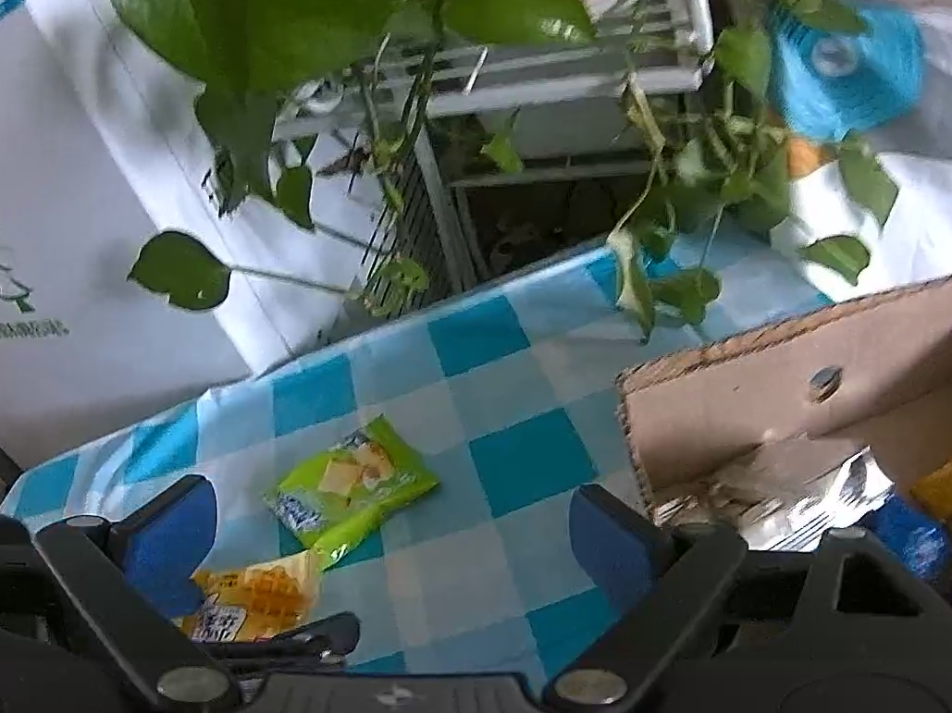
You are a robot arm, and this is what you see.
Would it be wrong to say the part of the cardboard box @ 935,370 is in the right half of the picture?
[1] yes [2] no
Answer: 2
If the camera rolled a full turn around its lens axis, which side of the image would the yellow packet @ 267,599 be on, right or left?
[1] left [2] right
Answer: 1
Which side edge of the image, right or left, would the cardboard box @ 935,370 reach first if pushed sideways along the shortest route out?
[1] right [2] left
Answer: 1
